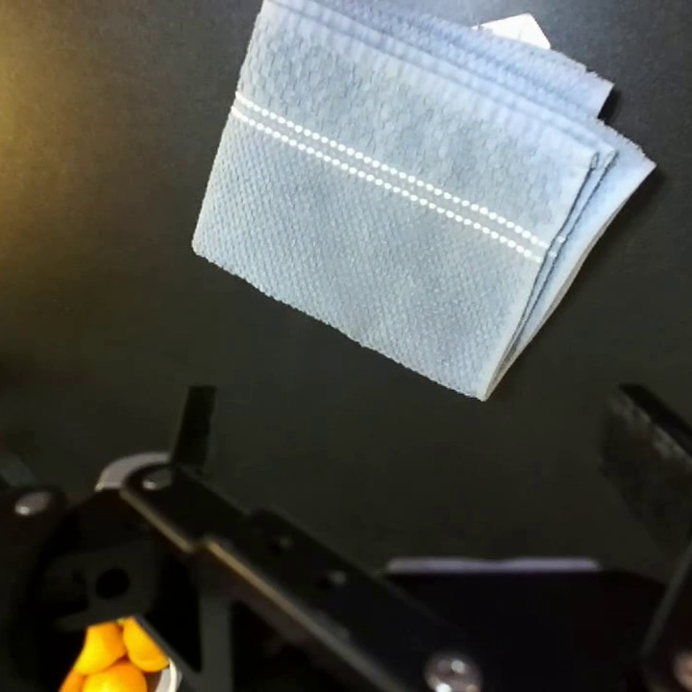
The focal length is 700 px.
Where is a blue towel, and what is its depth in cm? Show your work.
Location: (423, 181)
Edge pixels: (238, 85), (581, 261)
Span in pixels = sqrt((581 - 238)**2 + (261 - 85)**2) = 386 px
Physical span ~ 22.1 cm
Distance = focal length * physical span / span in pixels = 700 * 22.1 / 386 = 40.1 cm
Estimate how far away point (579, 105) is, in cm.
36.4
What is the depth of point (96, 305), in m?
0.554
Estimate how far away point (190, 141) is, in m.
0.480
